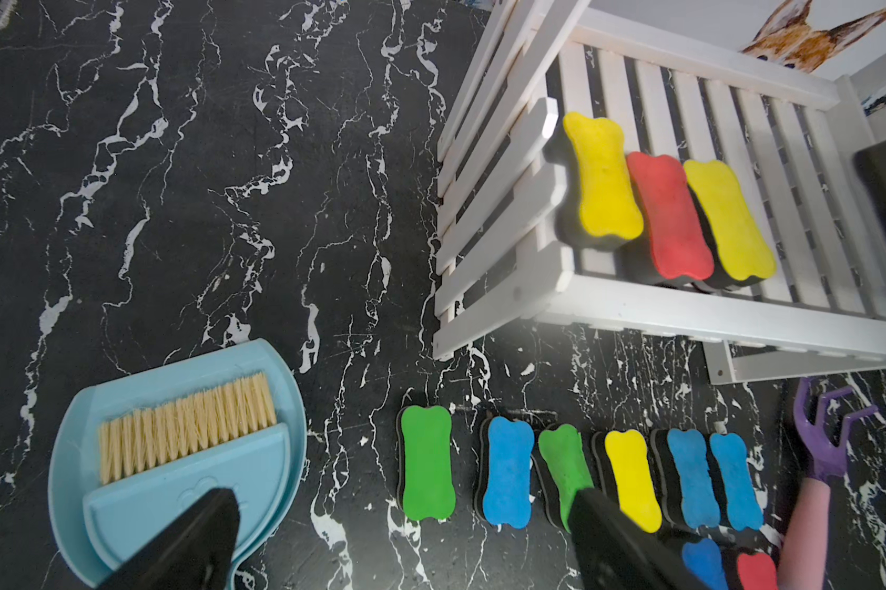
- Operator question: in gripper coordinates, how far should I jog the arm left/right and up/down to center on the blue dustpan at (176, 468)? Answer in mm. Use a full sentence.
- In the tool frame, pointing the fingers straight at the blue dustpan at (176, 468) calls for a shift of 146 mm left and 98 mm down.
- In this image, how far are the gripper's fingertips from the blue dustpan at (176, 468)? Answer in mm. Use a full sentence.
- Right now, the blue dustpan at (176, 468) is 200 mm from the gripper tips.
